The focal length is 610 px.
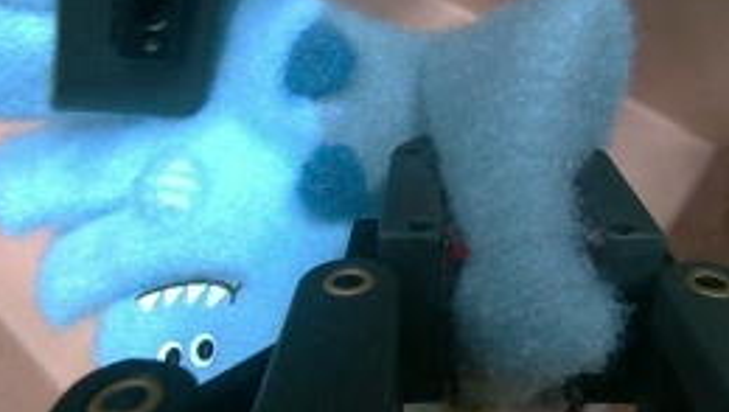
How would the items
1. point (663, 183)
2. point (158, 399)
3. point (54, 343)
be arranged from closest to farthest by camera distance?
point (158, 399)
point (663, 183)
point (54, 343)

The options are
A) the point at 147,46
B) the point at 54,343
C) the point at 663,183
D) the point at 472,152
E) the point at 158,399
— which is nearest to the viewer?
the point at 158,399

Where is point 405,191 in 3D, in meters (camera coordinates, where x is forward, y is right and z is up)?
(0.082, 0.006, 0.002)

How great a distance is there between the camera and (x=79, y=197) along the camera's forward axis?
126 mm

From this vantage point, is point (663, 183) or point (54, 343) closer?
point (663, 183)

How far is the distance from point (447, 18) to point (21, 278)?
16.5cm

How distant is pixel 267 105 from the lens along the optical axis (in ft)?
0.384

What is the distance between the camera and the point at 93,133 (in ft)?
0.412

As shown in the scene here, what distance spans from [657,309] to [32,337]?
0.653 ft

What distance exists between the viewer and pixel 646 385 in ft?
0.234

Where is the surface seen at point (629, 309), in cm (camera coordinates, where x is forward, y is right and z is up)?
(7.2, 3.3, -1.3)

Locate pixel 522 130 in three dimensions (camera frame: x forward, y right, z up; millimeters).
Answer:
(78, 21, 10)

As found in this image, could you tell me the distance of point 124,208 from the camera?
0.406 feet

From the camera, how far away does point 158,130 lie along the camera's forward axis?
12.1 centimetres

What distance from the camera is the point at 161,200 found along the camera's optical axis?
0.390 ft

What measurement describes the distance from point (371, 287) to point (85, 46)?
6.6cm

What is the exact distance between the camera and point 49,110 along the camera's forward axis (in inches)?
4.59

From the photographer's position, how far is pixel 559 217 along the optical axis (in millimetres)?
74

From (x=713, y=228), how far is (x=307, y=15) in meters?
0.120

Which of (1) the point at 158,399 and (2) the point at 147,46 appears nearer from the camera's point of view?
(1) the point at 158,399

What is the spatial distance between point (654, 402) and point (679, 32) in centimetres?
10.0

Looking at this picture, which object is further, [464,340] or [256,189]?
[256,189]

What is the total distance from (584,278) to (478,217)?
0.053 feet
